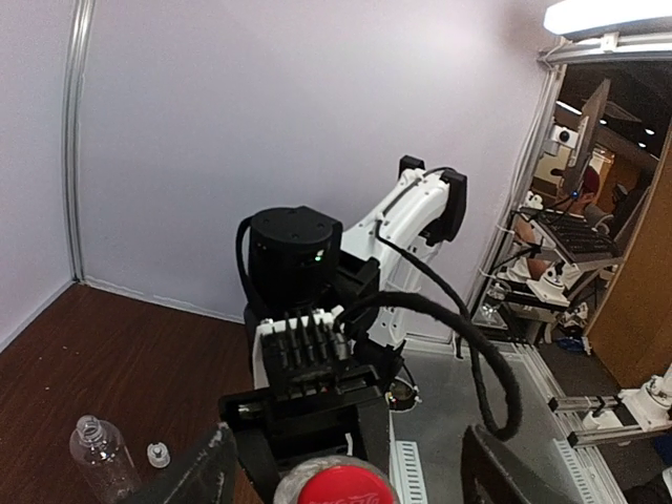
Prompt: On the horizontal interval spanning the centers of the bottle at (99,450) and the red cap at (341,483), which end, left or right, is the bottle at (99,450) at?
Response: Left.

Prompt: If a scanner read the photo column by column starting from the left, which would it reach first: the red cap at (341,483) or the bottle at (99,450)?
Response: The bottle.

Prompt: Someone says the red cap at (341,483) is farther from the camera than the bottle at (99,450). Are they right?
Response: No.

